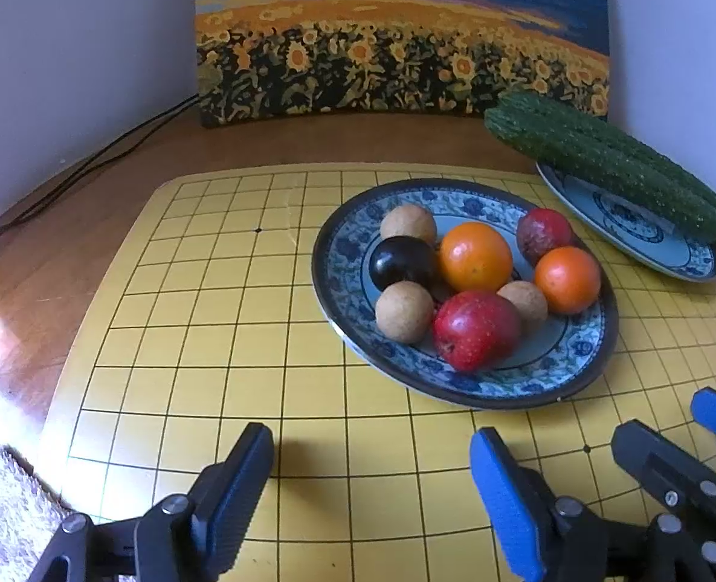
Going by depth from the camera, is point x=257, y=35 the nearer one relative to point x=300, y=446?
No
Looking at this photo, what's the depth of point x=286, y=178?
About 244 mm
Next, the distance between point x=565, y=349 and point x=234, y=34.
About 387 mm
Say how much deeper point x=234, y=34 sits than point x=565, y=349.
About 151 mm
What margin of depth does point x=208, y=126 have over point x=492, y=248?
About 189 mm
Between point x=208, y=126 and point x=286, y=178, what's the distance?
About 168 mm
